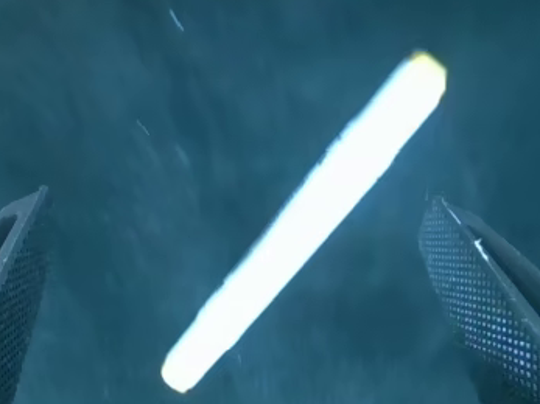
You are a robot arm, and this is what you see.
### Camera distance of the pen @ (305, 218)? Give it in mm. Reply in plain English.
In camera coordinates, the pen @ (305, 218) has a depth of 181 mm.

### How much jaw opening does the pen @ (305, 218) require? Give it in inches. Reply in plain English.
Edge to edge, the pen @ (305, 218) spans 0.8 in.

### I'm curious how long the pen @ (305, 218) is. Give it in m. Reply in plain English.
From one end to the other, the pen @ (305, 218) is roughly 0.155 m.

